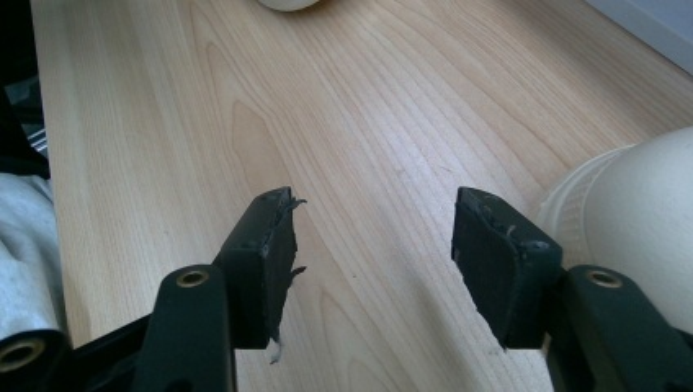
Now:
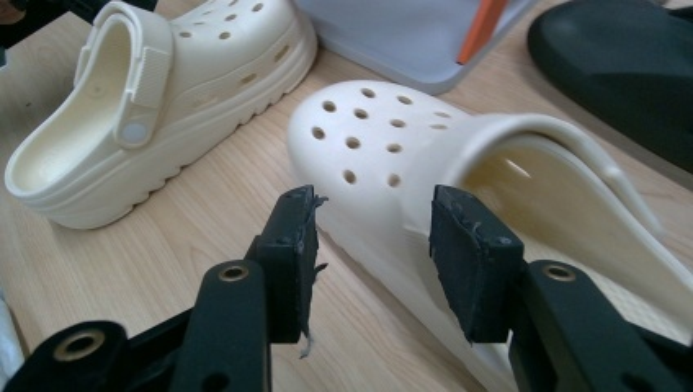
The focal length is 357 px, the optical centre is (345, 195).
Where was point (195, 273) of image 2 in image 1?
[325, 340]
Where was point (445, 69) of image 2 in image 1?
out of view
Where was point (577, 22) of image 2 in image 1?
out of view
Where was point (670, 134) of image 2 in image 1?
out of view
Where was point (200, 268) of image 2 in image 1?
[333, 334]
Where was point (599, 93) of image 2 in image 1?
out of view
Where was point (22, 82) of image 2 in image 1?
out of view
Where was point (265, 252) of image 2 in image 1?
on the gripper
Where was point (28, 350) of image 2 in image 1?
hidden
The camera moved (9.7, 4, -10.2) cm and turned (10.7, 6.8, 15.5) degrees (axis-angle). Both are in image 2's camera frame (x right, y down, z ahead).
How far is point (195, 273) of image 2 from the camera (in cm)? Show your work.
Match in image 1: (325, 340)
Lens distortion: small
Without the rotation = (325, 340) rotated by (-10.7, -6.8, -15.5) degrees = (332, 432)
Parallax in y = 432 - 273 = 159 px
Pixels from centre = 432 - 195 = 237 px
Depth = (focal length * move down - pixels from centre * move ahead) / parallax = (357 * 4 - 237 * (-10.2)) / 159 = (1428 - (-2417.4)) / 159 = 3845.4 / 159 = 24.2 cm
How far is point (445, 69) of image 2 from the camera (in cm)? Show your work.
Match in image 1: out of view, so can't triangulate
Depth by eye ~ 27.1 cm
